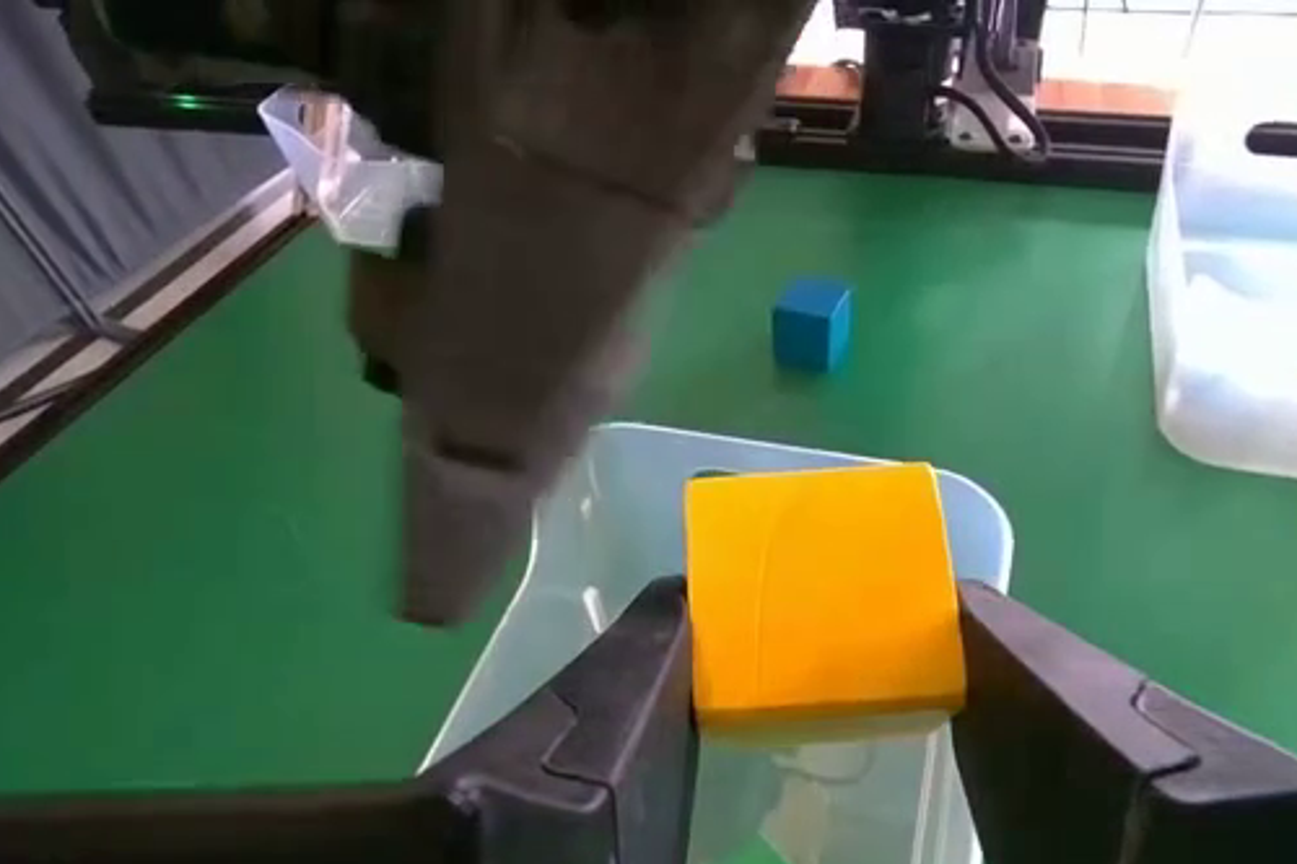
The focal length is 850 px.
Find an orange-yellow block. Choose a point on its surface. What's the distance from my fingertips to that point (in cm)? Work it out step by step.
Where the fingertips would meet: pixel (835, 616), depth ~ 10.9 cm
Orange-yellow block: pixel (823, 618), depth ~ 9.4 cm
Forward = object depth - fingertip depth = 9.4 - 10.9 = -1.5 cm
Right of the fingertips ~ -0.3 cm
Down from the fingertips ~ -0.2 cm
Distance = sqrt(forward**2 + right**2 + down**2) = sqrt((-1.5)**2 + (-0.3)**2 + (-0.2)**2) = 1.5 cm
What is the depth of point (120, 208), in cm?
200.3
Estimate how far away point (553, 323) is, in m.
0.09
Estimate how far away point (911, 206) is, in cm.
51.3
